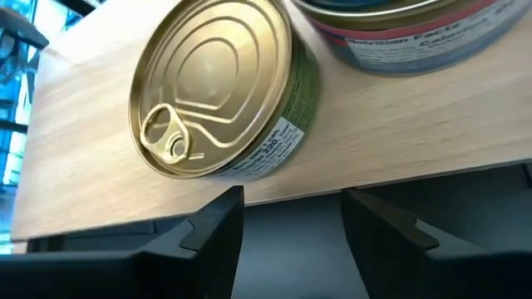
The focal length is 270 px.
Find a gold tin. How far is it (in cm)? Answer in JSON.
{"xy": [241, 140], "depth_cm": 10.0}
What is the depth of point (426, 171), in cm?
9.9
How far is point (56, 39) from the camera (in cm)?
28.5
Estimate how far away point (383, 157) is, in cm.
10.8
